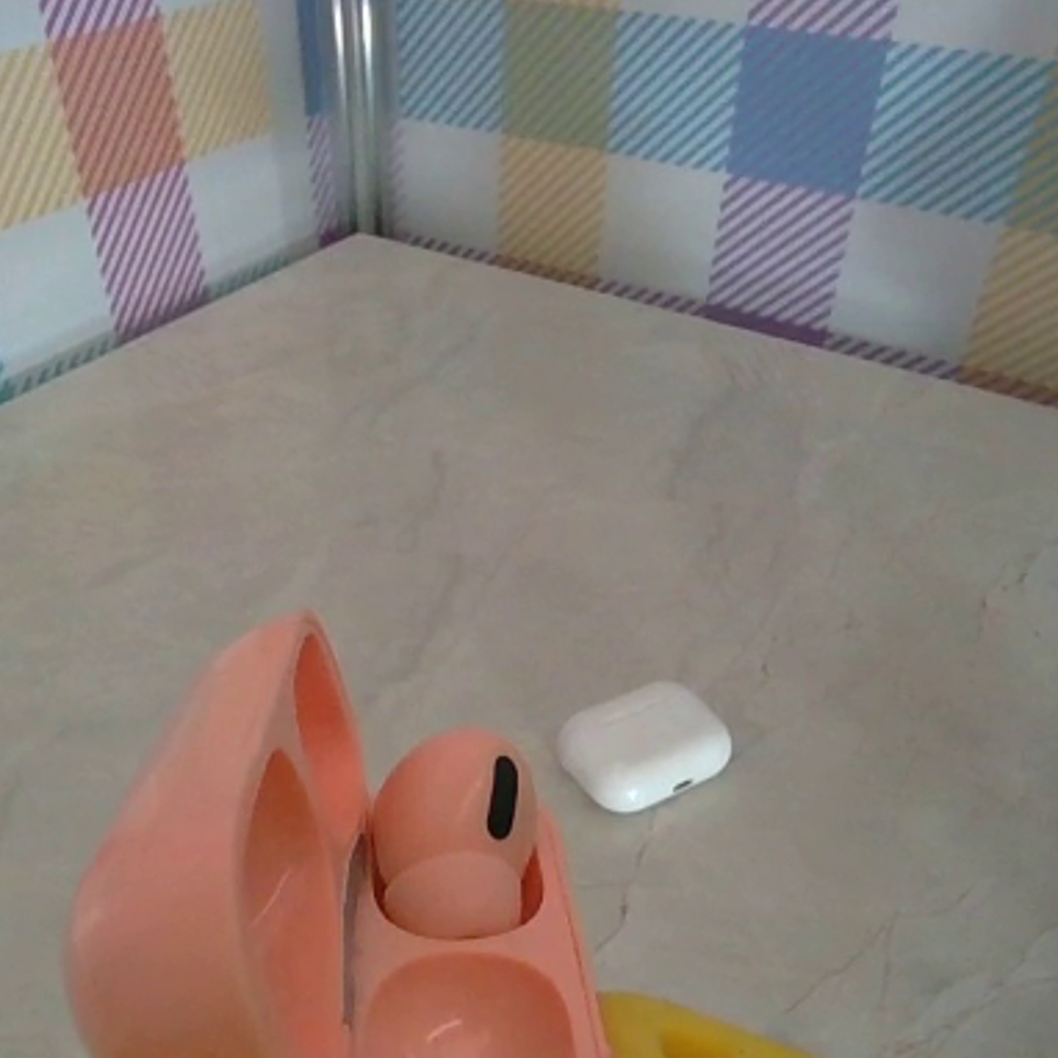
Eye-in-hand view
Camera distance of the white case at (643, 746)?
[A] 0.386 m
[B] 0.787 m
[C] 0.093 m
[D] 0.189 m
A
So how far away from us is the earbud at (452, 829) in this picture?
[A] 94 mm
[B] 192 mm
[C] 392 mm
A
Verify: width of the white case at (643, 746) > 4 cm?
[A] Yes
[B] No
A
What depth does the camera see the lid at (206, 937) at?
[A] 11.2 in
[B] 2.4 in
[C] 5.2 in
B
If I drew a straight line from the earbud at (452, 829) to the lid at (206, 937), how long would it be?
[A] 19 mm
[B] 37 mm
B
